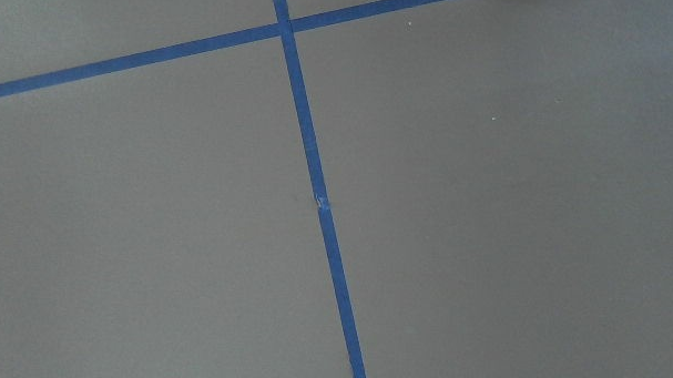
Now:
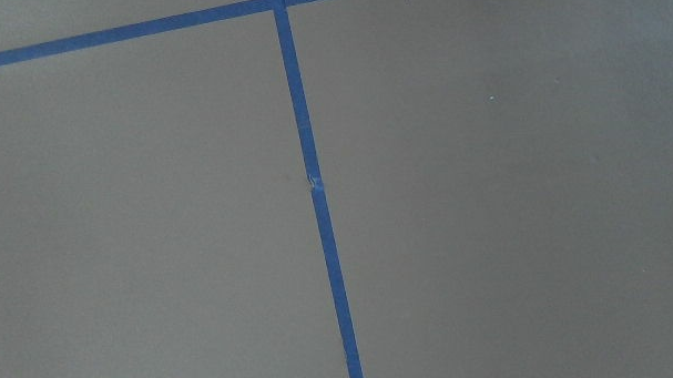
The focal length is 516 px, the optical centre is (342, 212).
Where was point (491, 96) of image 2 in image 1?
[493, 118]
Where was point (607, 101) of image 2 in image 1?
[607, 121]
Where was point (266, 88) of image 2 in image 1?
[274, 111]
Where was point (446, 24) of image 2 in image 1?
[448, 48]
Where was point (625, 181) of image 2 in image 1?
[626, 199]
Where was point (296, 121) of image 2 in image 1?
[303, 143]
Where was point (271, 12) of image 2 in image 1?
[278, 38]
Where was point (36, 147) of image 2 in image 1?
[55, 170]
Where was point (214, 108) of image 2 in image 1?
[224, 131]
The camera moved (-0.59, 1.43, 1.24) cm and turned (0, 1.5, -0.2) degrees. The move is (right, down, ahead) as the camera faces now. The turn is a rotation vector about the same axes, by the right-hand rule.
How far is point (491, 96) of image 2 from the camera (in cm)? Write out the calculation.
In image 1: (493, 118)
Lens distortion: small
Without the rotation = (493, 118) rotated by (0, -1.5, 0.2) degrees = (479, 119)
Parallax in y = 119 - 96 = 23 px
Pixels from centre = 119 - 212 = -93 px
Depth = (focal length × move down - pixels from centre × move ahead) / parallax = (516 × 1.43 - (-93) × 1.24) / 23 = (737.88 - (-115.32)) / 23 = 853.2 / 23 = 37.1 cm
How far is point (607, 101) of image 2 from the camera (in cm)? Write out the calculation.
In image 1: (607, 121)
Lens distortion: small
Without the rotation = (607, 121) rotated by (0, -1.5, 0.2) degrees = (590, 123)
Parallax in y = 123 - 101 = 22 px
Pixels from centre = 123 - 212 = -89 px
Depth = (focal length × move down - pixels from centre × move ahead) / parallax = (516 × 1.43 - (-89) × 1.24) / 22 = (737.88 - (-110.36)) / 22 = 848.24 / 22 = 38.6 cm
